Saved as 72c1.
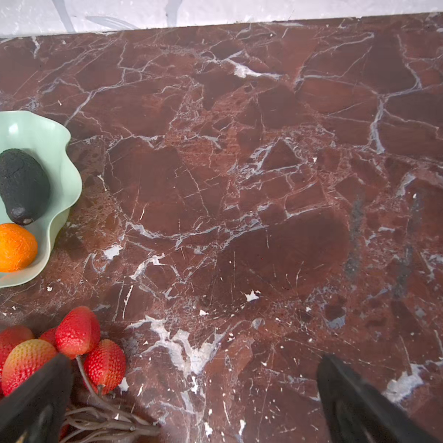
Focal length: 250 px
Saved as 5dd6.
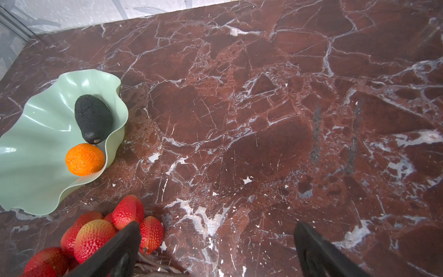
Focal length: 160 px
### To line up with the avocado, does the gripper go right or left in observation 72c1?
Left.

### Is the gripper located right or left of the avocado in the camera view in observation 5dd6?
Right.

